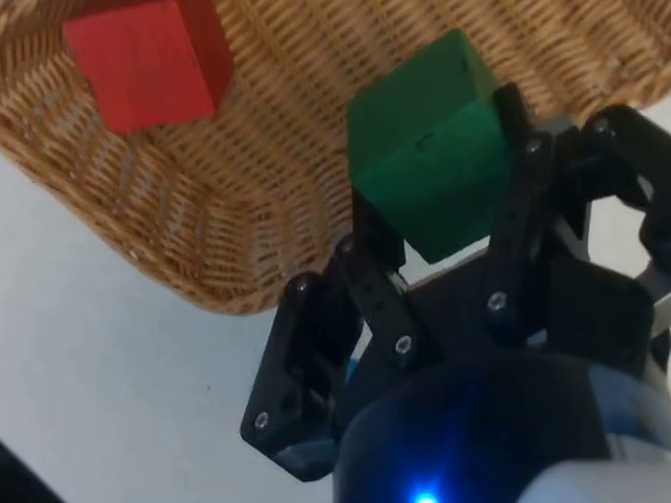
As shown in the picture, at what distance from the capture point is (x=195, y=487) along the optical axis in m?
0.59

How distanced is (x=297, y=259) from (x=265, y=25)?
0.378ft

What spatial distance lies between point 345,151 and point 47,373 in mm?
279

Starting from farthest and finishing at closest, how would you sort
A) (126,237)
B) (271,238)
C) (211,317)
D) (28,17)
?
1. (211,317)
2. (271,238)
3. (126,237)
4. (28,17)

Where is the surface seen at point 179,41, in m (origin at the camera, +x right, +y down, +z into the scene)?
(-0.062, -0.084, 0.294)

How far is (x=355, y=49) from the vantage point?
0.35 m

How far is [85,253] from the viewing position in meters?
0.45

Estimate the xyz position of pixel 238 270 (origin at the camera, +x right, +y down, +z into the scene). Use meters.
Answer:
(-0.052, 0.010, 0.395)

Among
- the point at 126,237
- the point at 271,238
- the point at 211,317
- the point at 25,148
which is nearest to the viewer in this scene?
the point at 25,148

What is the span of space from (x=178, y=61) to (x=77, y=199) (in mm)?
90

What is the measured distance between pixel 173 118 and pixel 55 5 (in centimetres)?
6.6

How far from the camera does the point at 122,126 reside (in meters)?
0.32

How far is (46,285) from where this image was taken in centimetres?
46.4

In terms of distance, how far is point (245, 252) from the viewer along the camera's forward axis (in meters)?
0.40

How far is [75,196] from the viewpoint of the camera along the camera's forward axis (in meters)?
0.34

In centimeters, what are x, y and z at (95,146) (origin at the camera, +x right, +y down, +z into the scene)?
(-11.6, -5.1, 35.9)

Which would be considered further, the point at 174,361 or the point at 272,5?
the point at 174,361

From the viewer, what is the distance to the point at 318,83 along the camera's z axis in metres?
0.36

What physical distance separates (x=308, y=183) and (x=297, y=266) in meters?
0.05

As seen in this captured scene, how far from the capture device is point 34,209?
43.0 cm

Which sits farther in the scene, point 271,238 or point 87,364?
point 87,364

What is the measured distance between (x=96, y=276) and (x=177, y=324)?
59 millimetres

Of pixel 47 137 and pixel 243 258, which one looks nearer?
pixel 47 137
